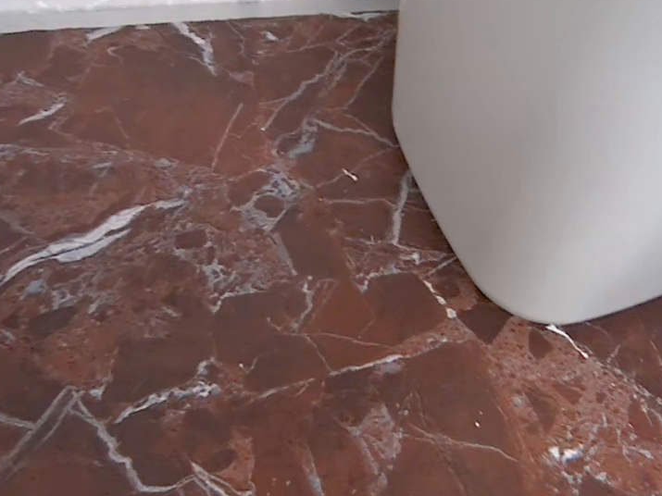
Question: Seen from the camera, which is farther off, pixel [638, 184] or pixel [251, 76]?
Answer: pixel [251, 76]

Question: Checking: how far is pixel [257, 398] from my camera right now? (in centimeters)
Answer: 35.0

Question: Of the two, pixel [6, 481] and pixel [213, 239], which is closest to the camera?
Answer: pixel [6, 481]

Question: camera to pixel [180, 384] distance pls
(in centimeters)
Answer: 35.2

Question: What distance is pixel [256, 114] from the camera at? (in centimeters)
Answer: 44.8

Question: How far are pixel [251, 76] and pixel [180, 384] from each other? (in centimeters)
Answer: 22.3

